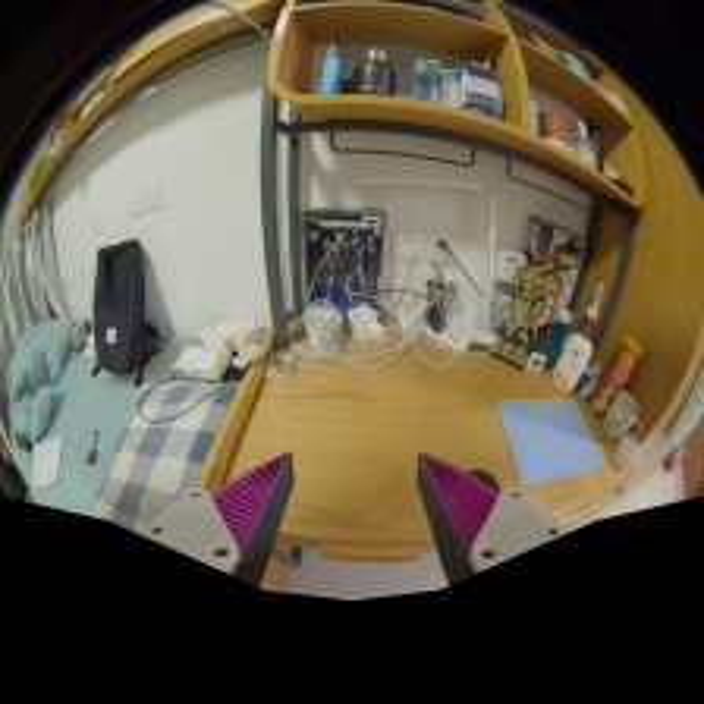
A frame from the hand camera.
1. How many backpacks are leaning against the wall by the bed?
Just one
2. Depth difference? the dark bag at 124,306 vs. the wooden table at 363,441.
Roughly 22.9cm farther from the camera.
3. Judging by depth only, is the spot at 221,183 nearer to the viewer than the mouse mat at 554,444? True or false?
false
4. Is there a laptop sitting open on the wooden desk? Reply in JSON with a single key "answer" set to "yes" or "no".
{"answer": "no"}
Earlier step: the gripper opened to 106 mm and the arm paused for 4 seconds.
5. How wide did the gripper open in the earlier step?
106 mm
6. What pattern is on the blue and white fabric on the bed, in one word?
Checkered
